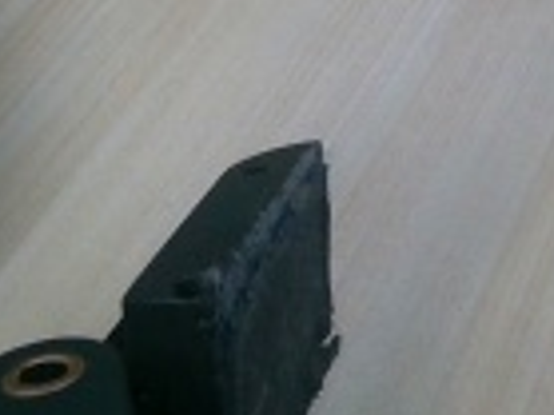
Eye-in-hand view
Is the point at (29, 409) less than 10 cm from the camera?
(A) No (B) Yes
B

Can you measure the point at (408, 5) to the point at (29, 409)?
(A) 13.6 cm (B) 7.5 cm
A

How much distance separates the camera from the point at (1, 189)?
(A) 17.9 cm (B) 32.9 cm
A

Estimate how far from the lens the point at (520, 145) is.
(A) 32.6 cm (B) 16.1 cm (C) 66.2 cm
B

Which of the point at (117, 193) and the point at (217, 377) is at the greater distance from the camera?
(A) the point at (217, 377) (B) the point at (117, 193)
B

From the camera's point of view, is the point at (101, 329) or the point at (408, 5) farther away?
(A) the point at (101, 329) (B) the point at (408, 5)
B

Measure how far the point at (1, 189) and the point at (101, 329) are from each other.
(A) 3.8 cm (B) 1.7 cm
A

